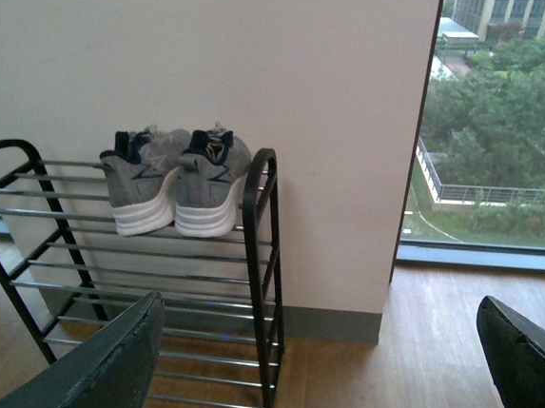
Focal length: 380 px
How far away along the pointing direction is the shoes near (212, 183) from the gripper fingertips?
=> That'd be 15.2 in.
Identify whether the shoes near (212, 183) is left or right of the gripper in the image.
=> Going by the photo, left.
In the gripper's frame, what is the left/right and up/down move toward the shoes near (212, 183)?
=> The gripper should go 4.4 in to the left and 5.5 in down.
